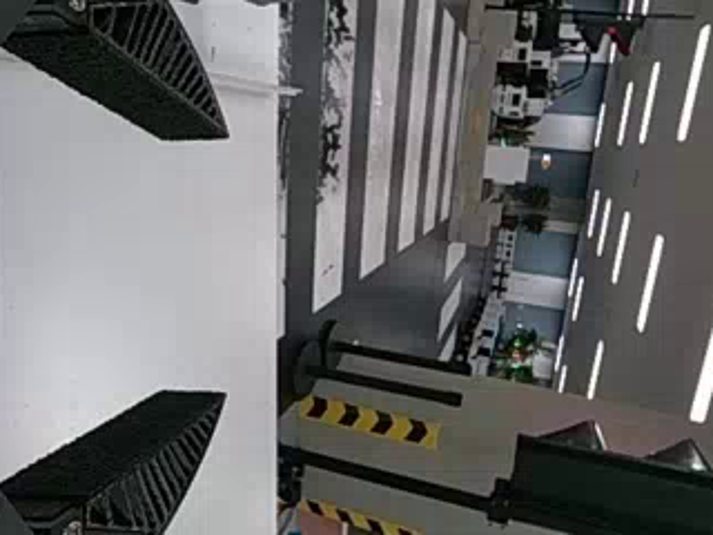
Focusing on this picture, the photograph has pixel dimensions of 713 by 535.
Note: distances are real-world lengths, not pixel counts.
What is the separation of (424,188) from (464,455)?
115.32 inches

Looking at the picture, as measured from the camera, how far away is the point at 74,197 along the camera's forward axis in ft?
1.34

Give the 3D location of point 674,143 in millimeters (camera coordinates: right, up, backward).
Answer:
(3948, 1544, -5645)

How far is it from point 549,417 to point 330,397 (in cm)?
127.1

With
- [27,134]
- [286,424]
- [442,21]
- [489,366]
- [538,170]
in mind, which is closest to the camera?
[27,134]

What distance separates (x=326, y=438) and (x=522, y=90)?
7.49 meters

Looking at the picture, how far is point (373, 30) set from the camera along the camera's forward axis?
2930 mm

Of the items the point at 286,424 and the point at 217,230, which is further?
the point at 286,424

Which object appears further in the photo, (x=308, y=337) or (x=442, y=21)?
(x=442, y=21)

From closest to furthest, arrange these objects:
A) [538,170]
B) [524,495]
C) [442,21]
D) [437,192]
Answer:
[524,495] < [442,21] < [437,192] < [538,170]

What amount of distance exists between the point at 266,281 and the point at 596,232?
38.269ft

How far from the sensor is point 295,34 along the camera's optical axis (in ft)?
6.96

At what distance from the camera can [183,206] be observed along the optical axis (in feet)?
1.73

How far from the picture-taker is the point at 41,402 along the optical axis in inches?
16.12

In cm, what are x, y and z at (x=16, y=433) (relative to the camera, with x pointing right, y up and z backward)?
(-26.0, -12.8, -39.4)

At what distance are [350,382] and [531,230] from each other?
41.955 ft

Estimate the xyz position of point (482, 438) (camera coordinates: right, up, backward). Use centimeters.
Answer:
(67.5, -91.3, -253.4)

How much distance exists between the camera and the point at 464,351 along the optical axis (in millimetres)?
9529

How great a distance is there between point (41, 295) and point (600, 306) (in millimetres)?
9838

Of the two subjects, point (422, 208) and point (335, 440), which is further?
point (422, 208)

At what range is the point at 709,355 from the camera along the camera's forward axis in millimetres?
3636

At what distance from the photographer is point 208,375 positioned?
61.2 cm

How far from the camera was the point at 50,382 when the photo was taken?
414 mm
